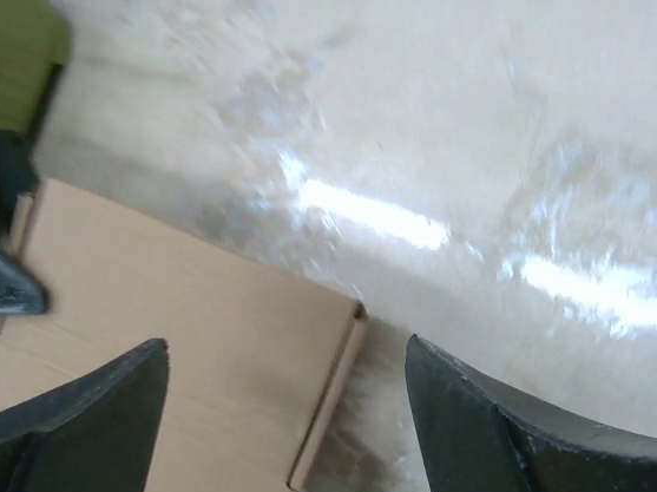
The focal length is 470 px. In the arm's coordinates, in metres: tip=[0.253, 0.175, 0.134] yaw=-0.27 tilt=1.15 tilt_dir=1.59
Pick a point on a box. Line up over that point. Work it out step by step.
Box: pixel (264, 342)
Where the gripper would land: (409, 358)
Error right in the picture ~ -0.047 m
Error up in the picture ~ 0.007 m
Picture right, in the arm's axes = (cos(yaw), sin(yaw)) = (cos(-0.27), sin(-0.27)) = (0.964, -0.267)
Picture up, in the arm's axes = (-sin(yaw), cos(yaw)) = (0.267, 0.964)
Move = error right * picture right + error up * picture up = -0.047 * (0.964, -0.267) + 0.007 * (0.267, 0.964) = (-0.043, 0.019) m
Goal = tip + move = (0.253, 0.175) + (-0.043, 0.019) = (0.210, 0.194) m
Distance to move = sqrt((-0.043)**2 + 0.019**2) = 0.047 m
Lined up to begin with (within 0.02 m)? 0.047 >= 0.02, so no
